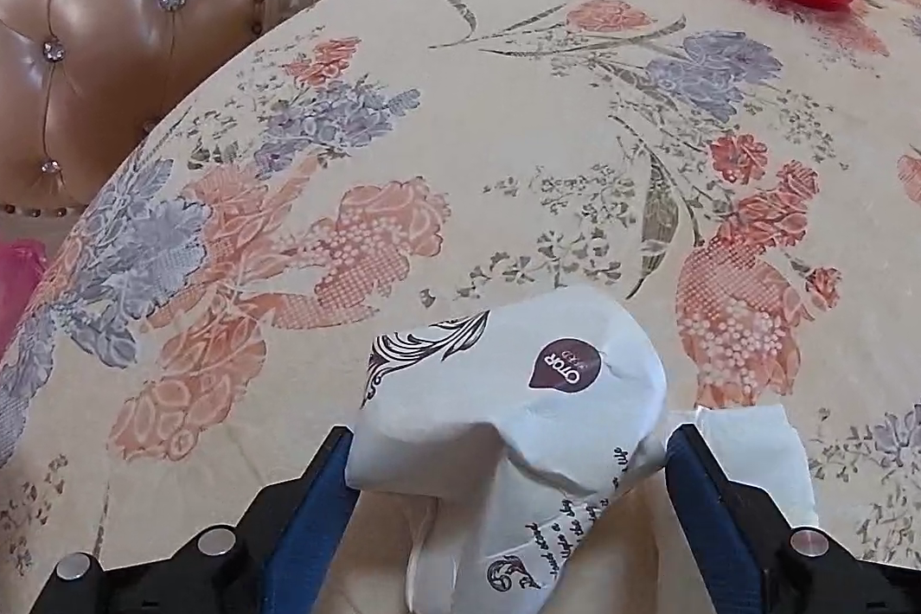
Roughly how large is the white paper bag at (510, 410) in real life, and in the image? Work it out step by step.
Physical size ~ 6.5 cm
Edges: (416, 527), (605, 295)
Size in pixels = sqrt((605 - 416)**2 + (527 - 295)**2) = 299 px
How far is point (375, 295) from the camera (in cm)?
17.1
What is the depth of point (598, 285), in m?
0.177
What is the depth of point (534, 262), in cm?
18.2
